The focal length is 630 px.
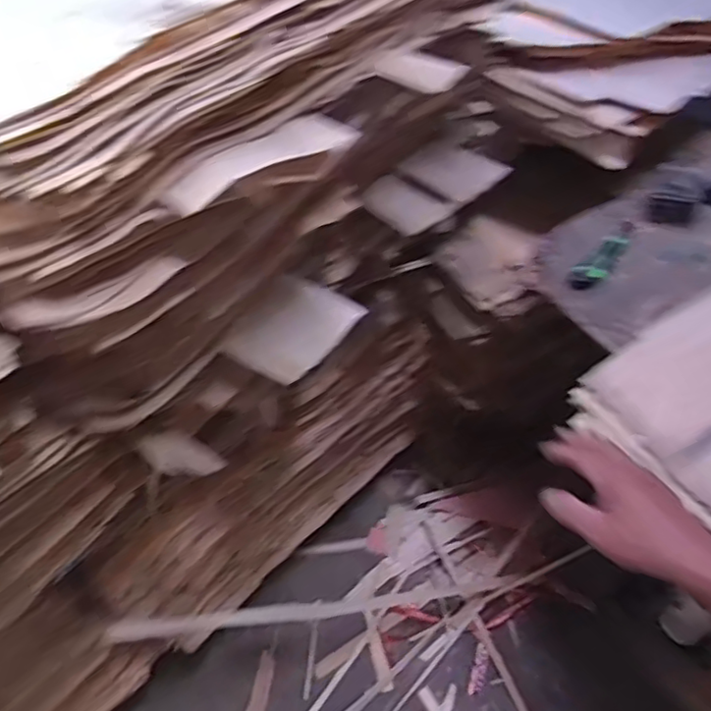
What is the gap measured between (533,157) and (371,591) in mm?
1030

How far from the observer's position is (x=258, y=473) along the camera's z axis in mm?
1228

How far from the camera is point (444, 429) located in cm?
165.0

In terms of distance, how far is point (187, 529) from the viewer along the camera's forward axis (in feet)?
3.637

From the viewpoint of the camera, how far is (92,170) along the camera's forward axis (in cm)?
52.4

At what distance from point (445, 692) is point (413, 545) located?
1.050ft

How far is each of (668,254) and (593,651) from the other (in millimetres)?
826

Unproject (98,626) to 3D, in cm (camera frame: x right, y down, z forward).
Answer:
(-43.0, 45.3, 106.1)

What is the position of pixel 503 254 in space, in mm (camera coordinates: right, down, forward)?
(311, -212, 1333)

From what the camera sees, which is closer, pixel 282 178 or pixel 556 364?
pixel 282 178

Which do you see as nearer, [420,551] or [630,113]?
[630,113]

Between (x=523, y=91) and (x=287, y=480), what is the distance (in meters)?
0.887

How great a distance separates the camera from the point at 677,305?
0.920m

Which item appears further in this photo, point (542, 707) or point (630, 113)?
point (542, 707)

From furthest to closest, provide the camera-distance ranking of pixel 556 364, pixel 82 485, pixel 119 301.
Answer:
pixel 556 364
pixel 82 485
pixel 119 301

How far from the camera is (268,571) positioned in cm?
143.6

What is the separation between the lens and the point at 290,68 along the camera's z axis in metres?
0.657

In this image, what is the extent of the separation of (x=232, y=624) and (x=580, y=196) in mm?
1109

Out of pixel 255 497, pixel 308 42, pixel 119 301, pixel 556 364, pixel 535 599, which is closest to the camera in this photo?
pixel 119 301

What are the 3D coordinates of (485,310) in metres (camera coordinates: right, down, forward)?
(0.251, -0.086, 1.221)

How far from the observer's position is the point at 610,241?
1.077 meters

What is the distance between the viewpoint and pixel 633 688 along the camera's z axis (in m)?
1.217

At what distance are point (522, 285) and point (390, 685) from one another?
0.902m
